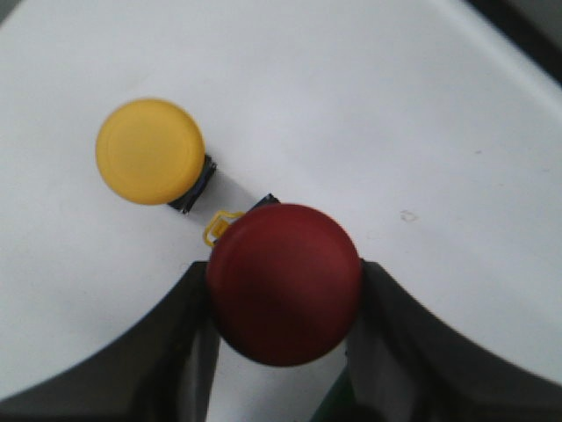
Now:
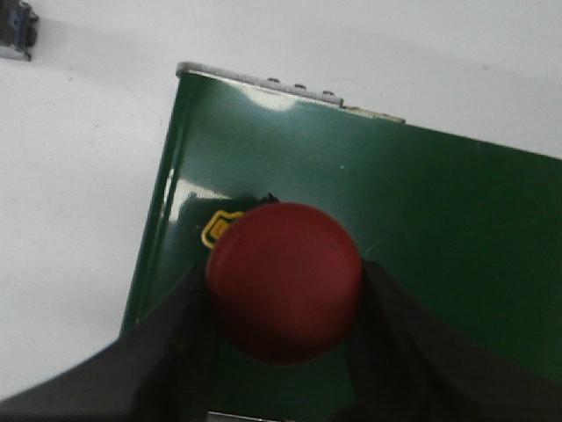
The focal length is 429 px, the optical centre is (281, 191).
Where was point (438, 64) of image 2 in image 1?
out of view
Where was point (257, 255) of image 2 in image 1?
moved
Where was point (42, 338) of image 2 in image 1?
out of view
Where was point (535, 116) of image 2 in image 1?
out of view
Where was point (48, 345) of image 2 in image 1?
out of view
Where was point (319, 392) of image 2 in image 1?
out of view
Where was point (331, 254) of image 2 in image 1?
moved
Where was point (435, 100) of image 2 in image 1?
out of view
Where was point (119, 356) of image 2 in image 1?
on the gripper
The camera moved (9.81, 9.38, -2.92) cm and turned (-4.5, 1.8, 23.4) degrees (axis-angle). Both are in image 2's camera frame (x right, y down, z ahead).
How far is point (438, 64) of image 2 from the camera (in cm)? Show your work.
In image 1: out of view, so can't triangulate
Depth by eye ≈ 29.3 cm
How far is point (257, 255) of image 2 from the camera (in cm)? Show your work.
In image 1: it moved, so can't triangulate
Depth by eye ≈ 10.6 cm
